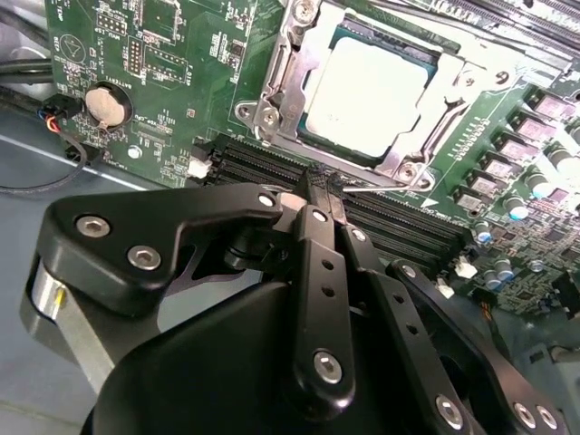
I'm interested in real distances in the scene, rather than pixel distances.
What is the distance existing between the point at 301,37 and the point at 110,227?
108 millimetres

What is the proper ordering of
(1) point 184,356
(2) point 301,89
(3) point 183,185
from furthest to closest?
(3) point 183,185 > (2) point 301,89 > (1) point 184,356

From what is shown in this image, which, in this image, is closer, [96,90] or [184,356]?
[184,356]

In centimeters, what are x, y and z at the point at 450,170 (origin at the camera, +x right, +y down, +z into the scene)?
(7.8, -2.1, 17.1)

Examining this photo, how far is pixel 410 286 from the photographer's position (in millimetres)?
110

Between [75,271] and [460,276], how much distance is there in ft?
0.595

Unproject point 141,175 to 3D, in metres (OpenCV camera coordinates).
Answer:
(-0.084, -0.023, 0.206)

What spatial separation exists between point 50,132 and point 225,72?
122 millimetres

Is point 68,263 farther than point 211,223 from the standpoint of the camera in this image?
No

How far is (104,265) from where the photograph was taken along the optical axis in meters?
0.065

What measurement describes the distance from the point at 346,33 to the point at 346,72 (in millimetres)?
15

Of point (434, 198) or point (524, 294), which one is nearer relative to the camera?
point (434, 198)

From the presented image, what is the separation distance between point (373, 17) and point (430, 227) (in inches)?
4.23

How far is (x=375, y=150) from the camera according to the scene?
0.536 ft

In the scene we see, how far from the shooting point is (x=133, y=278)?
6.6 centimetres

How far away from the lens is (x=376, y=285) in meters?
0.095

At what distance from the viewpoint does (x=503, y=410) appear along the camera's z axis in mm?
76

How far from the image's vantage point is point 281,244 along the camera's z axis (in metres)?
0.112

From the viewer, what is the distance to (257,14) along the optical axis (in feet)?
0.469

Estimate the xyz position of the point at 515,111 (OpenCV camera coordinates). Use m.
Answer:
(0.095, -0.044, 0.149)

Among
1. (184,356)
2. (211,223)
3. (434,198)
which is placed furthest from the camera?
(434,198)

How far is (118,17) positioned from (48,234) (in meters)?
0.127

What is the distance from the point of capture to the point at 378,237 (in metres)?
0.202
